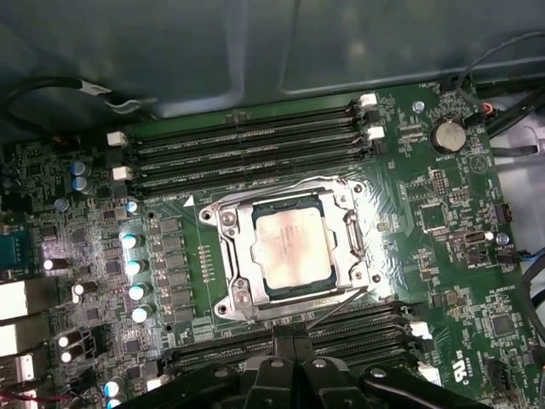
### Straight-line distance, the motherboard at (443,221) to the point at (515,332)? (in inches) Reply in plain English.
The vector from the motherboard at (443,221) to the point at (515,332) has a length of 3.2 in.

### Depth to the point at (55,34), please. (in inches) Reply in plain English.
Looking through the camera, the point at (55,34) is about 4.9 in away.

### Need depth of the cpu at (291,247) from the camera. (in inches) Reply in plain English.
The range from the camera to the cpu at (291,247) is 7.7 in.

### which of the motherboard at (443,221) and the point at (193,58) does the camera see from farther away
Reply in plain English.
When the motherboard at (443,221) and the point at (193,58) are compared by camera distance, the farther is the motherboard at (443,221).

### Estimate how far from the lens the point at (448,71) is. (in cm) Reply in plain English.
Seen from the camera, the point at (448,71) lies at a depth of 21.7 cm.

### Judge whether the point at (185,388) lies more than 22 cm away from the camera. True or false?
false

